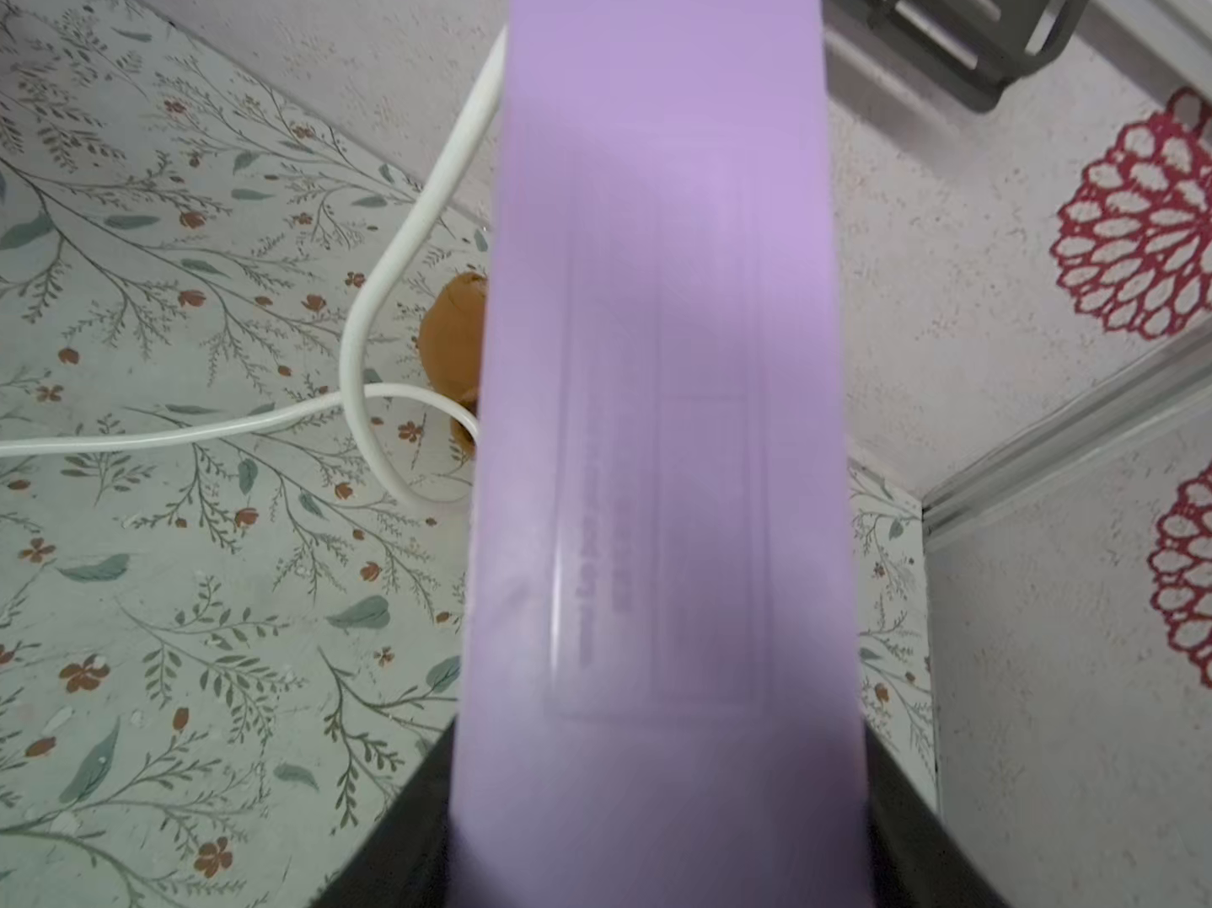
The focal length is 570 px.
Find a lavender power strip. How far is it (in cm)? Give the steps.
Location: (670, 345)
Opposite edges: (480, 412), (841, 412)
Apparent size = 841 - 480 = 361 px
Real size ≈ 5.2 cm
Depth = focal length * real size / apparent size = 570 * 5.2 / 361 = 8.2 cm
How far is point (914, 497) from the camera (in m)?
0.705
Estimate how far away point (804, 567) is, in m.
0.079
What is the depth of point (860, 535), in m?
0.581
